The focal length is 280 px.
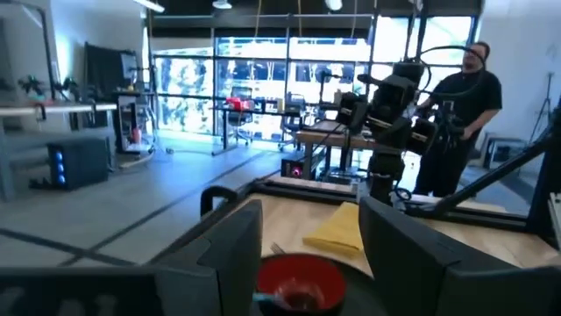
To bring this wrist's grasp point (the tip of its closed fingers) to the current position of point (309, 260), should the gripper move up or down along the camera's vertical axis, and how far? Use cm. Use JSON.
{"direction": "down", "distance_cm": 11.9}

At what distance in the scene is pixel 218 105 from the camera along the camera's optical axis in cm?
492.9

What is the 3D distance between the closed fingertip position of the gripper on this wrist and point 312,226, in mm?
558

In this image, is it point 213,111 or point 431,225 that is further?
point 213,111

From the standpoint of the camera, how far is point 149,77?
15.656 feet

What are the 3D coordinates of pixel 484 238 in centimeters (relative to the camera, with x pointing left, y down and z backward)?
(-45.5, 17.4, -63.6)

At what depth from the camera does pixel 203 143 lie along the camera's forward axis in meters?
5.132

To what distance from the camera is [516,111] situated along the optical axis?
12.273 feet

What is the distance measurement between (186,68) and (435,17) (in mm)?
3953

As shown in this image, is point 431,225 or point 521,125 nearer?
point 431,225

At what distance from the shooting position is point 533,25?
353.7cm

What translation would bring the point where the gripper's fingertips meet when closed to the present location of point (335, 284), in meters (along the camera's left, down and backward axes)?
(-0.056, 0.137, -0.250)

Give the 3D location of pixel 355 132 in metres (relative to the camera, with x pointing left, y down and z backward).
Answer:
(-0.132, -0.054, -0.519)

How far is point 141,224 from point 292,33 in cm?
369.8

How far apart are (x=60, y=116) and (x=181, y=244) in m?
3.805

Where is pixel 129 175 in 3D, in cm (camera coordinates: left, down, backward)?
(189.8, 17.8, -347.9)

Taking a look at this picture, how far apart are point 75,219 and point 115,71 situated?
257.9cm

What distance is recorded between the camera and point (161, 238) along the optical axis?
2142mm

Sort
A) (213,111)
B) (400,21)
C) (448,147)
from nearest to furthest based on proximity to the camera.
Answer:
(448,147) → (400,21) → (213,111)

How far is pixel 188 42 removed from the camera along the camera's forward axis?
4.868 m

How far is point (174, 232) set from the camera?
7.355 feet

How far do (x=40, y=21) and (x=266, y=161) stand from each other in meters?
3.328

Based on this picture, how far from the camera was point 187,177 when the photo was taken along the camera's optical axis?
11.739 feet

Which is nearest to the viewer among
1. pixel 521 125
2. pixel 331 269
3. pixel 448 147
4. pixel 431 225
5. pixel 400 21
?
pixel 331 269

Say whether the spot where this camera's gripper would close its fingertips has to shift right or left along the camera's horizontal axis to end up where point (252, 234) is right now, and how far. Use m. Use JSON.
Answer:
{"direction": "left", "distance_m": 0.019}

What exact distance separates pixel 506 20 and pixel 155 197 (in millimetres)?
4761
